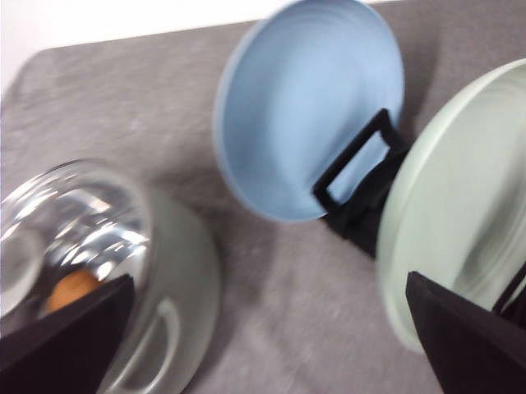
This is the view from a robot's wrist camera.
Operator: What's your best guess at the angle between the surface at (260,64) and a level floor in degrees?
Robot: 86 degrees.
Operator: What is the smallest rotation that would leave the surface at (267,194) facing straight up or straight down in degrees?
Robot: 70 degrees.
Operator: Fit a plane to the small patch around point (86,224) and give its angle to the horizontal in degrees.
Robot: 65 degrees.
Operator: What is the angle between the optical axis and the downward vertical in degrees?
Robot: 35 degrees.
